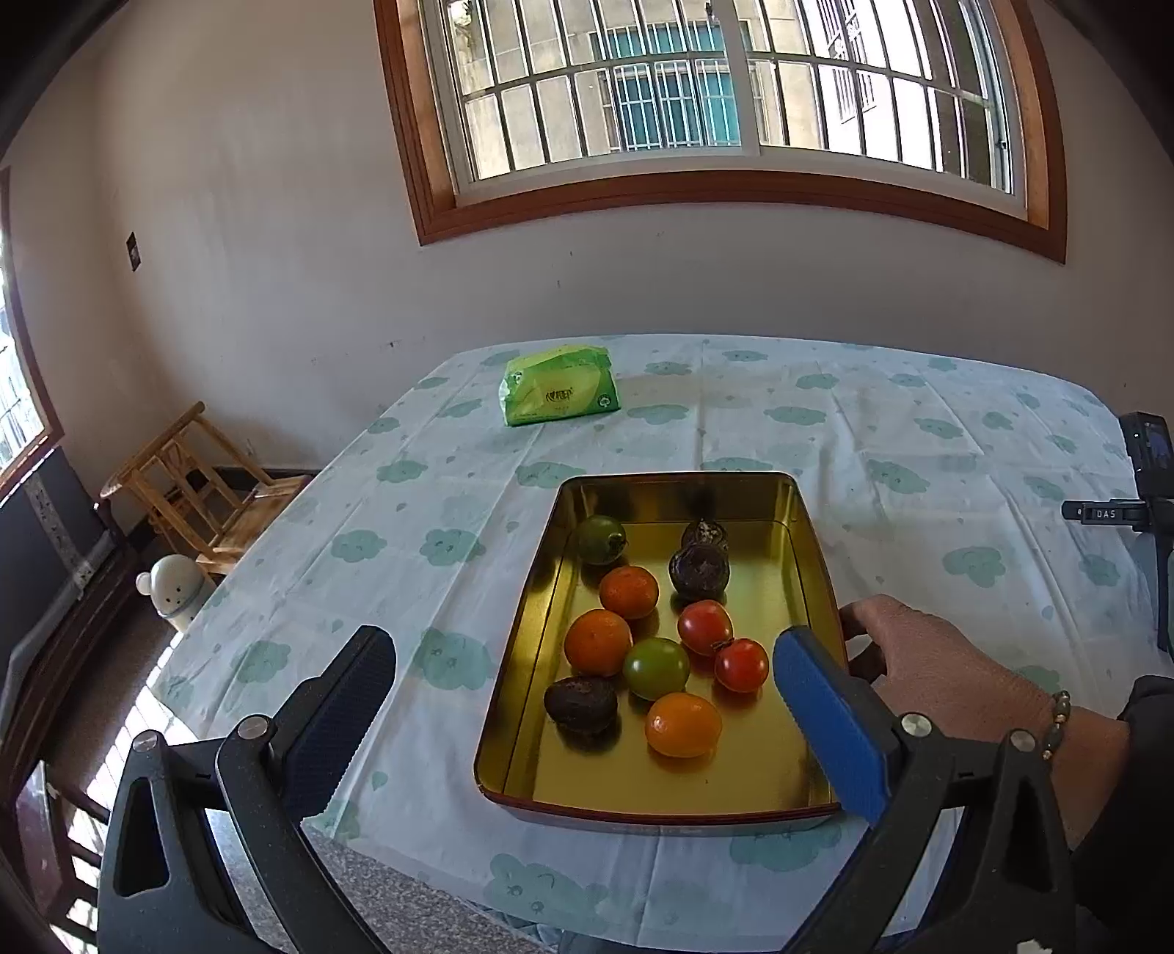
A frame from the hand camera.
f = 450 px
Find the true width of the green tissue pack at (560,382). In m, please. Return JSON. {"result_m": 0.082}
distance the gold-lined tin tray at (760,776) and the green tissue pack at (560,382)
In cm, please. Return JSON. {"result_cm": 43.1}
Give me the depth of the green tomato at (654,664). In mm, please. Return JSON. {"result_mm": 227}
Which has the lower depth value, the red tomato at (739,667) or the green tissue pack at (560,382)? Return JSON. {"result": "red tomato"}
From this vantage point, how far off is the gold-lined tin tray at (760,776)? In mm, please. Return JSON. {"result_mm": 192}
